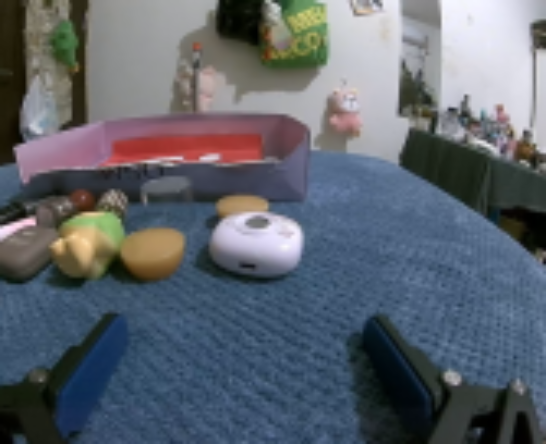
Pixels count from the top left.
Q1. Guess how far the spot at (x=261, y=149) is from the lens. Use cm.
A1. 43.4

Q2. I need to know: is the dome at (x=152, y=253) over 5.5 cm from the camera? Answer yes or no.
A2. Yes.

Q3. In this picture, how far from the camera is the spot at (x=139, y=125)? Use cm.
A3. 41.3

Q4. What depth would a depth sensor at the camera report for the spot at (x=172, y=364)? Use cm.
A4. 9.1

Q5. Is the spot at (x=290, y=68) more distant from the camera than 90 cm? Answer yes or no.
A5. Yes.

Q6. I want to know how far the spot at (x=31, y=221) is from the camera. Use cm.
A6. 16.3

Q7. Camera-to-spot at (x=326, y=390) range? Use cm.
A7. 8.6

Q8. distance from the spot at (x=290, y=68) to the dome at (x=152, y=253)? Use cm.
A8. 134.1

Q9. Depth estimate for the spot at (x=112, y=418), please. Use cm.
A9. 6.5

